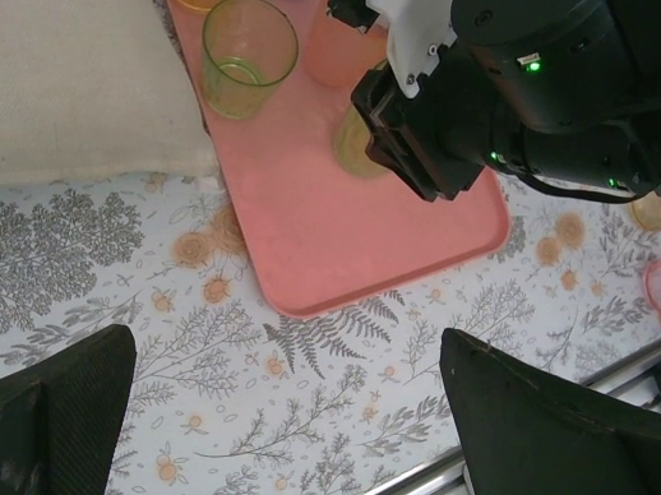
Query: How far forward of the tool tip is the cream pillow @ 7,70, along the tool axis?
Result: 0.183 m.
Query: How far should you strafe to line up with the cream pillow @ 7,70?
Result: Left by 0.158 m.
